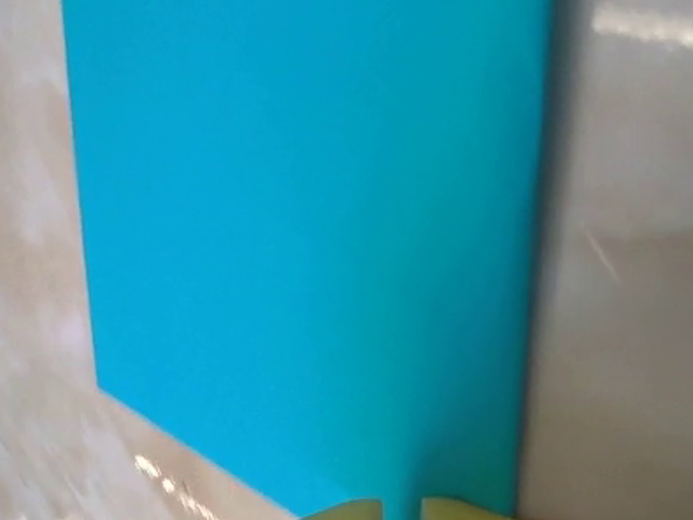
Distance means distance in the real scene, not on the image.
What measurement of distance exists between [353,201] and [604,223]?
31mm

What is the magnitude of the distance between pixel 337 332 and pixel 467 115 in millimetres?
36

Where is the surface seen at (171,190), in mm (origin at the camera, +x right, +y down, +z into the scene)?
(-28, -11, 112)

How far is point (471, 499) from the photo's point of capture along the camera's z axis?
0.08m

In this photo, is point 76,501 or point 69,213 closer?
point 69,213

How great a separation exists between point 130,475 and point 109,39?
88 millimetres

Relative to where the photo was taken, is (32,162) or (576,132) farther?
(32,162)

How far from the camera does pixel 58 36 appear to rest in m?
0.13

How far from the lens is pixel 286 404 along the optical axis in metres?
0.10

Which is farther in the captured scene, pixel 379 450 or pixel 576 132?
pixel 379 450

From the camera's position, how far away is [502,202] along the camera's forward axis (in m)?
0.07

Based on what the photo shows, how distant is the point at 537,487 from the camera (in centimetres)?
7.8

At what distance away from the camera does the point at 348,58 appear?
0.08 meters

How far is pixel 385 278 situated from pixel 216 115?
0.04 m

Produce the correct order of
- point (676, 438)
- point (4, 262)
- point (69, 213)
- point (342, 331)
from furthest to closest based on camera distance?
1. point (4, 262)
2. point (69, 213)
3. point (342, 331)
4. point (676, 438)

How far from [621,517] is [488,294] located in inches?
1.09

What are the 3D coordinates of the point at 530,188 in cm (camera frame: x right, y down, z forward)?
(1.9, -0.7, 6.8)

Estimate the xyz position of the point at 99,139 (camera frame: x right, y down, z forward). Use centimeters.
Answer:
(-4.2, -2.1, 12.3)

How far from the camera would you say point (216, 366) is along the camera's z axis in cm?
11.5

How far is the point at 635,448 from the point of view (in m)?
0.07

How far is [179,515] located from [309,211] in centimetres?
8.0

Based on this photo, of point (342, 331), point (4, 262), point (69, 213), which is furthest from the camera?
point (4, 262)

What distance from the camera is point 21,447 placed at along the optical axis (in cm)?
19.1
